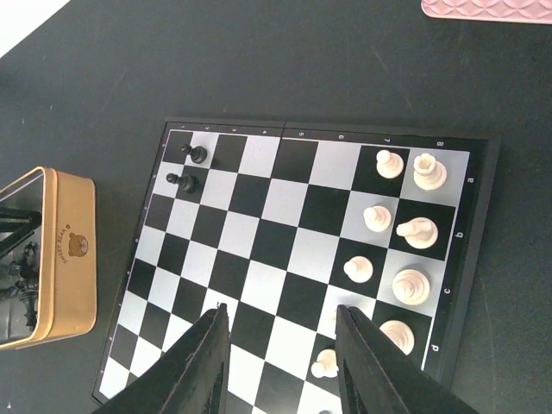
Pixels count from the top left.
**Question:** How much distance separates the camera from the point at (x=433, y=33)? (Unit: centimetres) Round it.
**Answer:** 23

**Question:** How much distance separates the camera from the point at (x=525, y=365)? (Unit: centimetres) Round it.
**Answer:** 17

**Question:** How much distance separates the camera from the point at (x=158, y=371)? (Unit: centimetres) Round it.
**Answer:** 6

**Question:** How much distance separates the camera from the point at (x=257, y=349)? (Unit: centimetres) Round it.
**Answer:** 23

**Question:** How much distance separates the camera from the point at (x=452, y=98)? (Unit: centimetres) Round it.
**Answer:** 22

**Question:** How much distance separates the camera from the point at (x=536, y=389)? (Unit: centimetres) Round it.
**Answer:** 17

